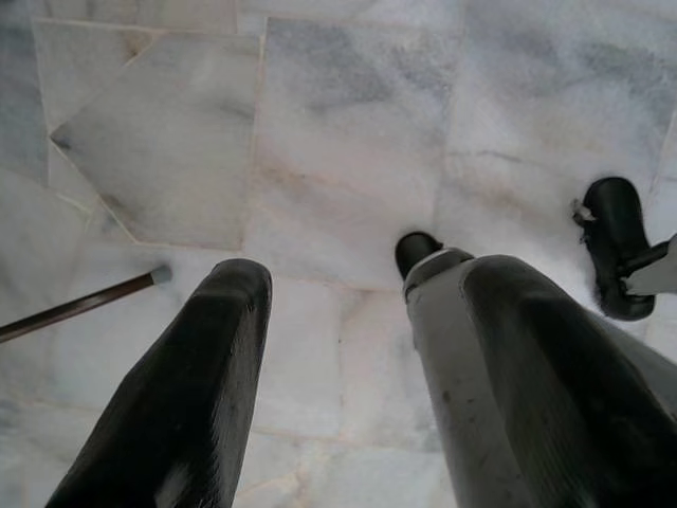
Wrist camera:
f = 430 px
How far apart are the point at (436, 70) and the point at (273, 82) in real space, point to point? (Unit: cm) Return JSON.
Answer:
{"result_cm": 22.5}
does the point at (436, 70) exceed 30 cm in distance from the camera
Return JSON.
Answer:
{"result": true}
From the camera, how far is the point at (493, 43)? (Unit: cm) Return JSON.
Answer:
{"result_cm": 56.9}
please estimate depth for the point at (285, 197)
(Unit: cm) Return JSON.
Answer:
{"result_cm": 62.4}
Quick check: how far is the point at (533, 85) from the point at (493, 43)? (Unit: cm) Return JSON.
Answer:
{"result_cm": 7.6}
The point at (285, 197) from the point at (71, 139), distance? (Unit: cm) Return JSON.
Answer:
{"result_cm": 33.7}
Estimate how far from the lens the point at (273, 82) is. (Unit: cm) Return JSON.
Answer:
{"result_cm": 60.3}
What depth does the camera see the point at (289, 324) at? (Unit: cm) Return JSON.
Answer:
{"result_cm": 64.9}
